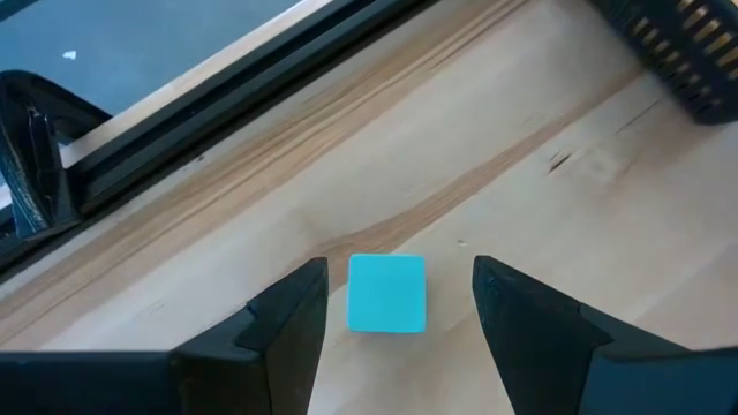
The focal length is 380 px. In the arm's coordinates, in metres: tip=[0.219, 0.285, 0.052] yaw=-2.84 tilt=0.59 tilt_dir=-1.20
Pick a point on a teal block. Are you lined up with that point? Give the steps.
Teal block: at (385, 306)
Going straight down, the gripper lands at: (402, 281)
Gap right in the picture ≈ -0.006 m
Gap up in the picture ≈ -0.009 m
Picture right, in the arm's axes = (cos(yaw), sin(yaw)) = (cos(-2.84), sin(-2.84)) = (-0.955, -0.297)
Picture up, in the arm's axes = (-sin(yaw), cos(yaw)) = (0.297, -0.955)
Move = gap right × picture right + gap up × picture up = -0.006 × (-0.955, -0.297) + (-0.009) × (0.297, -0.955) = (0.003, 0.010) m
New position = tip + move = (0.219, 0.285) + (0.003, 0.010) = (0.222, 0.295) m
Distance to move = √(0.003² + 0.010²) = 0.010 m
Lined up (within 0.02 m)? 0.010 < 0.02, so yes
